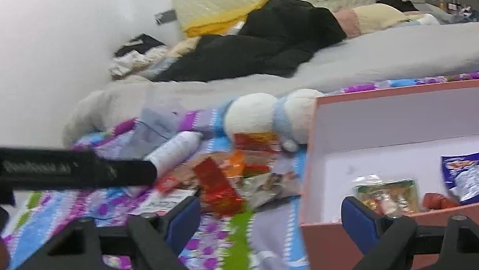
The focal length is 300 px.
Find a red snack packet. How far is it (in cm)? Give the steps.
Pixel: (218, 194)
Edge pixels: (196, 165), (233, 215)
Apparent size = sqrt((233 - 196)^2 + (215 - 165)^2) = 62 px
True size ≈ 10.2 cm
Depth = focal length * true size / apparent size = 300 * 10.2 / 62 = 49.4 cm
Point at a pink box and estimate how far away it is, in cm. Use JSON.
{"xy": [395, 133], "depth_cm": 51.7}
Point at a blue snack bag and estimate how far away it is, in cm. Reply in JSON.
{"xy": [470, 174], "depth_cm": 33.8}
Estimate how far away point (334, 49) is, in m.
1.014
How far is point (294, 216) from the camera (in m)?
0.430
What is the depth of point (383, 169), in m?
0.477
